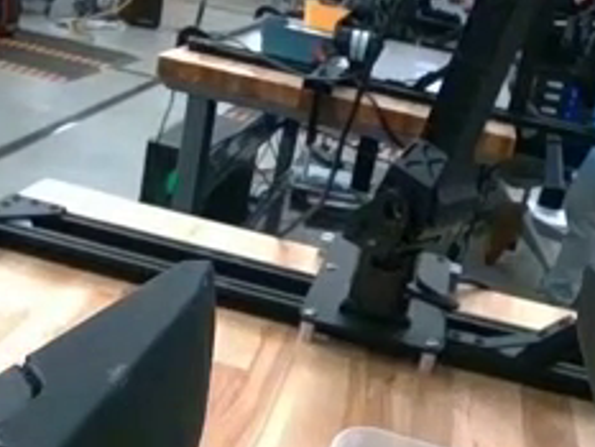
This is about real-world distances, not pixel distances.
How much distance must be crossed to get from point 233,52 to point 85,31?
13.932ft

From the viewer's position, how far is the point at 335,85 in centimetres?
172.2

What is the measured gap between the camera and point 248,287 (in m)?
0.774

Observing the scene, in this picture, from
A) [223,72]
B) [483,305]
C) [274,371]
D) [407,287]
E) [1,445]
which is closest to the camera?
[1,445]

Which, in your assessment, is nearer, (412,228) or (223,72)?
(412,228)

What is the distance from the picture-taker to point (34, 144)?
146.08 inches

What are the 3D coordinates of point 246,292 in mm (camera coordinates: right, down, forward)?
(-46, 61, 765)

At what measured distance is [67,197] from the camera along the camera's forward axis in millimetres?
911

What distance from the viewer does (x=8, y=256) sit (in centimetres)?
78.0

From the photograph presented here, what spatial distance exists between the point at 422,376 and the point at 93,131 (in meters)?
3.515

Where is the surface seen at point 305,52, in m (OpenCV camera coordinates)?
(0.019, -0.405, 1.930)

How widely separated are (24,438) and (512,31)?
610 mm

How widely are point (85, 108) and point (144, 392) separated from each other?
4.448 m

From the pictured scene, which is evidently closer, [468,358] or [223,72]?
[468,358]

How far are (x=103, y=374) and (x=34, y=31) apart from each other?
19.612 feet

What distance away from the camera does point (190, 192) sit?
6.583ft

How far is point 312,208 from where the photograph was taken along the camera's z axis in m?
2.781

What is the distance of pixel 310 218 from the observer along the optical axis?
2.765m

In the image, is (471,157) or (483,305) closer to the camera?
(471,157)

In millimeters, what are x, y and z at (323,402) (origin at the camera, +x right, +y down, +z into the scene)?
(21, 137, 651)

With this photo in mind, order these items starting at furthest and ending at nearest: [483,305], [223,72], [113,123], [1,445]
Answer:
[113,123], [223,72], [483,305], [1,445]

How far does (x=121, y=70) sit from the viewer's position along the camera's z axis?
5.143 m

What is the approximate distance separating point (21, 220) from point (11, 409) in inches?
30.77
